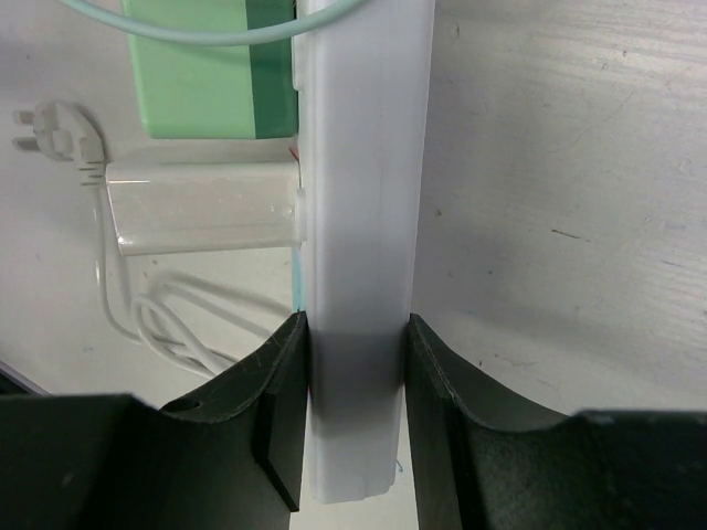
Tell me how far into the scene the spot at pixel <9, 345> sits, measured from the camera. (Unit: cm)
~40.5 cm
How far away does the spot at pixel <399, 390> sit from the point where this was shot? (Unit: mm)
~140 mm
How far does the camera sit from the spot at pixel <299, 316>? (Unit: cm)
~13.6 cm
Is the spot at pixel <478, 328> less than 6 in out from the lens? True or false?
false
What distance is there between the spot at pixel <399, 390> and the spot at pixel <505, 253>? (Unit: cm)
~7.0 cm
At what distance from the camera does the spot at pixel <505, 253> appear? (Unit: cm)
~16.9 cm
